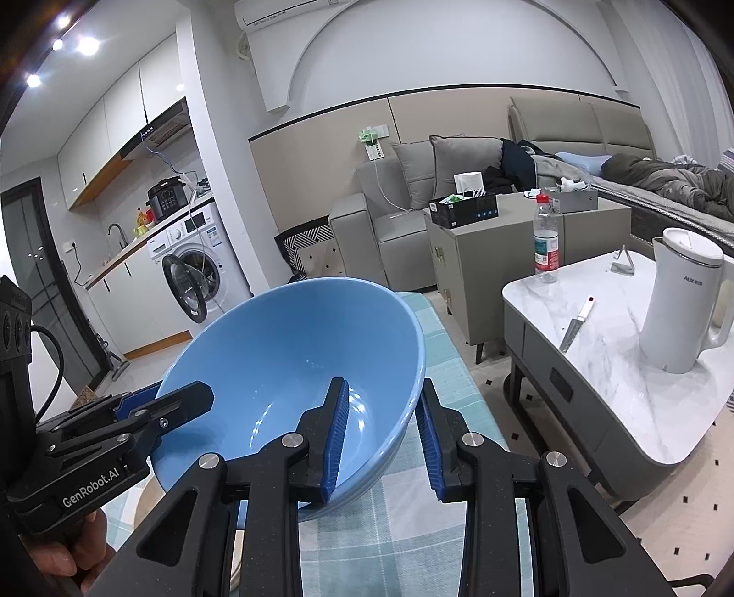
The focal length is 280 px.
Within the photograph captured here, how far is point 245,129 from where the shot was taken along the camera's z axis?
5.043 feet

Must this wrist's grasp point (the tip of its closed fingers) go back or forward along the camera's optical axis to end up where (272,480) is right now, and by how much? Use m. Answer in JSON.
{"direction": "back", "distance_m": 0.069}

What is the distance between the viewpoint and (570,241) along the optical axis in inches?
27.30

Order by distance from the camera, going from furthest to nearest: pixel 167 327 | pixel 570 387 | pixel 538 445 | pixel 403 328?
1. pixel 167 327
2. pixel 538 445
3. pixel 570 387
4. pixel 403 328

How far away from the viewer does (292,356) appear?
7.94 inches

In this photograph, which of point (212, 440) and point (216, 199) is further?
point (216, 199)

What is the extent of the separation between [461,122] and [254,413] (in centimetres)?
217.0

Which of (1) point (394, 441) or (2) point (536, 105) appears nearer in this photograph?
(1) point (394, 441)

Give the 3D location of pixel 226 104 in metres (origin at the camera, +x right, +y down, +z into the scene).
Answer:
(-1.010, -1.402, 1.243)

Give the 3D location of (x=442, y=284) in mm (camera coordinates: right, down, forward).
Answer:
(244, -129, 1080)

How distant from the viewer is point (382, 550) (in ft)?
0.621

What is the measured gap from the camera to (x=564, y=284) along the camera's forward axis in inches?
23.88

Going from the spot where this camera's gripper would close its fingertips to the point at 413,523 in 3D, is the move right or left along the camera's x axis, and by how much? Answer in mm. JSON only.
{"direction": "right", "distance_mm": 30}

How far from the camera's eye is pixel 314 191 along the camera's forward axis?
184.0cm

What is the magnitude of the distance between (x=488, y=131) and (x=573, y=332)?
1.893 meters

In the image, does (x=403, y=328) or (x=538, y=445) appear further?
(x=538, y=445)

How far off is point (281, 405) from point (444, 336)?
0.989ft

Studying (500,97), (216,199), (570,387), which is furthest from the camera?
(500,97)

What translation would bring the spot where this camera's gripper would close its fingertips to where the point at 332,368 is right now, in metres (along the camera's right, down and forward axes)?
(-0.035, 0.000, 0.067)

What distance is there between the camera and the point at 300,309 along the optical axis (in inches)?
7.79

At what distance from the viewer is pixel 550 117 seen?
1.443 m

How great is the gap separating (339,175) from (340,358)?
191.8 centimetres

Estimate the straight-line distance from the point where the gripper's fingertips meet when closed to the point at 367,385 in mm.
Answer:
47

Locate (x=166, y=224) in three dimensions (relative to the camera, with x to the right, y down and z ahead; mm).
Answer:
(-1369, -596, 1347)

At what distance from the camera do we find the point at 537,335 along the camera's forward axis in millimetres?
521

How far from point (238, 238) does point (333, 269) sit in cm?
81.4

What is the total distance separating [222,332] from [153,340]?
246.5 cm
